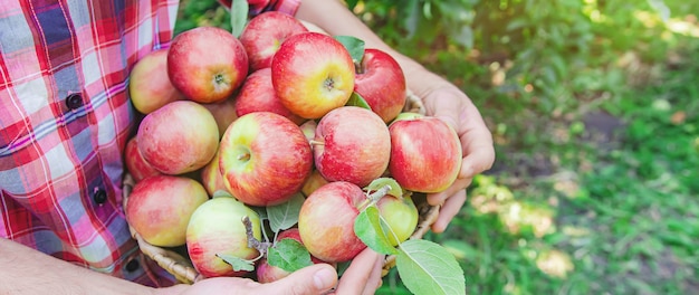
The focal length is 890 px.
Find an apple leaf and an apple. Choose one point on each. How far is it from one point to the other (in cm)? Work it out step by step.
Apple leaf: at (372, 231), depth: about 67.0 cm
Apple: at (265, 159), depth: about 72.7 cm
Gap across the image: about 10.1 cm
Depth gap = 72.7 - 67.0 = 5.7 cm
Total distance = sqrt(gap across the image^2 + depth gap^2) = sqrt(10.1^2 + 5.7^2) = 11.6 cm
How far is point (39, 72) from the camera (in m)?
0.698
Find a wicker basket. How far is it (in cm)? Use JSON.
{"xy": [192, 275], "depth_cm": 74.0}
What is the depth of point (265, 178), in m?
0.728
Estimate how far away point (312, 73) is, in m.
0.745
